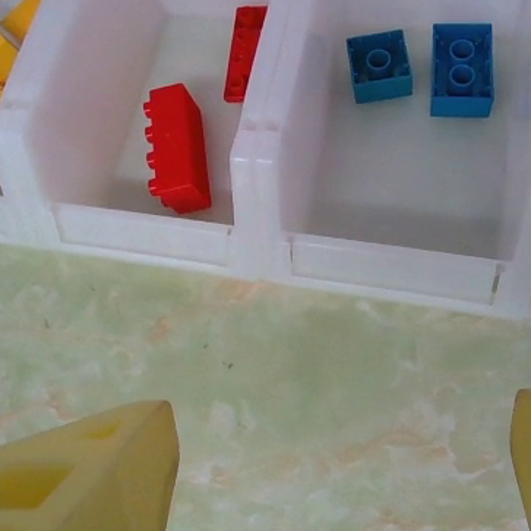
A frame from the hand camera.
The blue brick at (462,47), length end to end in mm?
51
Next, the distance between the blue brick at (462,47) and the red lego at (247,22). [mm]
125
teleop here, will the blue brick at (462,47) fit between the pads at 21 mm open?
no
